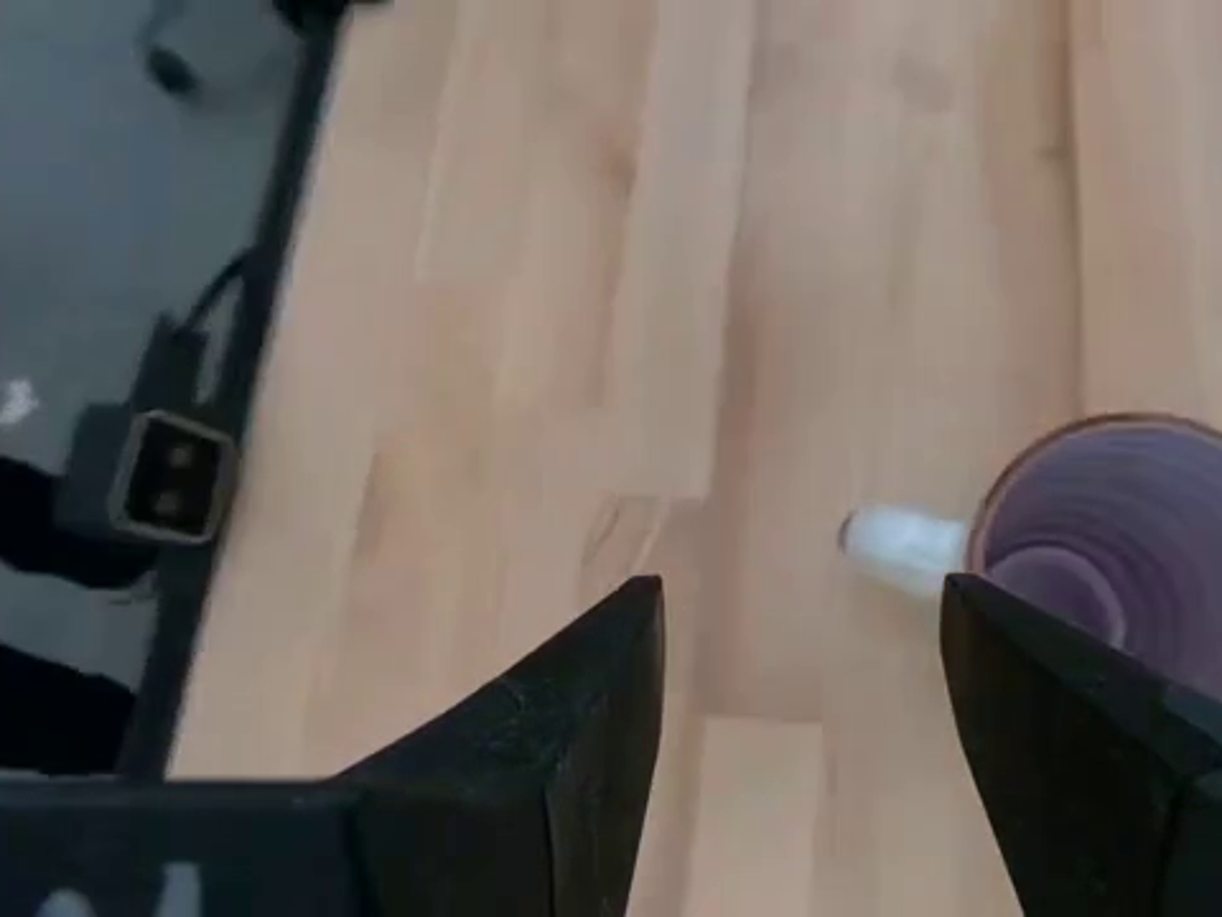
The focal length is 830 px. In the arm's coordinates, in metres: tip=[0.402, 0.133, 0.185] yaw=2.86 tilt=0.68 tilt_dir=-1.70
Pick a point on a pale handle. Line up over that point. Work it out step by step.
Pale handle: at (902, 543)
Spot straight below the gripper: (830, 682)
Error right in the image ≈ 0.020 m
Error up in the image ≈ 0.032 m
Image right, in the arm's axes = (cos(yaw), sin(yaw)) = (cos(2.86), sin(2.86)) = (-0.961, 0.278)
Image up, in the arm's axes = (-sin(yaw), cos(yaw)) = (-0.278, -0.961)
Move = error right × image right + error up × image up = 0.020 × (-0.961, 0.278) + 0.032 × (-0.278, -0.961) = (-0.028, -0.025) m
New position = tip + move = (0.402, 0.133) + (-0.028, -0.025) = (0.374, 0.108) m
Distance to move = √((-0.028)² + (-0.025)²) = 0.038 m
Lined up already (within 0.02 m)? 0.038 ≥ 0.02, so no
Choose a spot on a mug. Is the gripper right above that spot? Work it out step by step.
Mug: at (1144, 531)
Spot straight below the gripper: (830, 682)
Error right in the image ≈ 0.093 m
Error up in the image ≈ 0.041 m
Image right, in the arm's axes = (cos(yaw), sin(yaw)) = (cos(2.86), sin(2.86)) = (-0.961, 0.278)
Image up, in the arm's axes = (-sin(yaw), cos(yaw)) = (-0.278, -0.961)
Move = error right × image right + error up × image up = 0.093 × (-0.961, 0.278) + 0.041 × (-0.278, -0.961) = (-0.101, -0.014) m
New position = tip + move = (0.402, 0.133) + (-0.101, -0.014) = (0.301, 0.119) m
Distance to move = √((-0.101)² + (-0.014)²) = 0.102 m
Lined up (within 0.02 m)? 0.102 ≥ 0.02, so no
